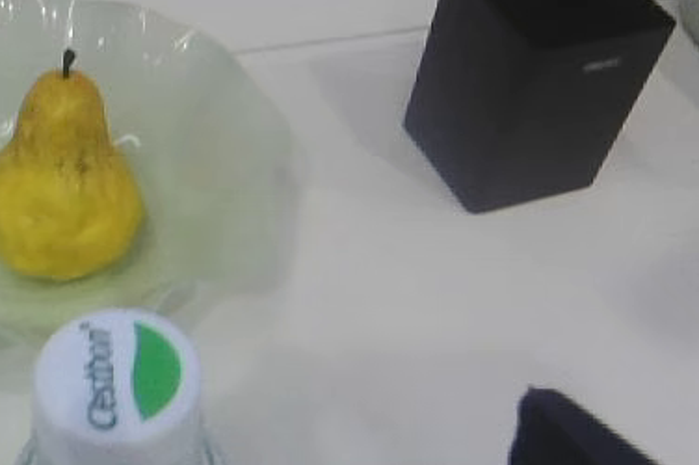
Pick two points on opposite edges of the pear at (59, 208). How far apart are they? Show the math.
True size ≈ 7.2 cm
Endpoints: (20, 110), (86, 274)
Size in the image = √((86 − 20)² + (274 − 110)²) = 177 px
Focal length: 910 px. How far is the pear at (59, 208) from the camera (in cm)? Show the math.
Depth = focal length × true size / size in the image = 910 × 7.2 / 177 = 37.0 cm
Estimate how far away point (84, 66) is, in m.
0.457
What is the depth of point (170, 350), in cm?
17.3
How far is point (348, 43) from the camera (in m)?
0.544
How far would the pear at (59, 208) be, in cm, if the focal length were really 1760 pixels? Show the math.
Depth = focal length × true size / size in the image = 1760 × 7.2 / 177 = 71.6 cm
